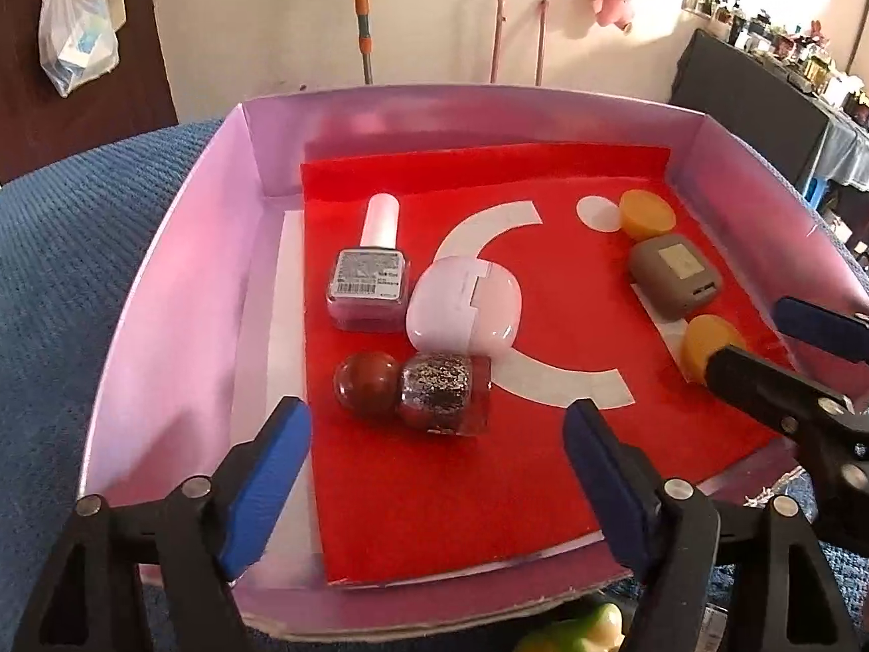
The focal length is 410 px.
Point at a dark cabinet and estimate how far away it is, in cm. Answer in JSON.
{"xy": [751, 99], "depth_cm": 89.9}
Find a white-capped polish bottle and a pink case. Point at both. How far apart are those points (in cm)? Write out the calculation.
White-capped polish bottle: at (372, 272), depth: about 17.7 cm
Pink case: at (465, 309), depth: about 16.1 cm
Difference across the image: about 4.2 cm
Depth difference = 17.7 - 16.1 = 1.6 cm
Total distance = sqrt(difference across the image^2 + depth difference^2) = sqrt(4.2^2 + 1.6^2) = 4.5 cm
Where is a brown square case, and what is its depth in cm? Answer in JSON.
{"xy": [674, 275], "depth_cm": 18.9}
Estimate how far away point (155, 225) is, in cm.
22.1
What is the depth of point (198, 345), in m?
0.136
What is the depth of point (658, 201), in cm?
22.6
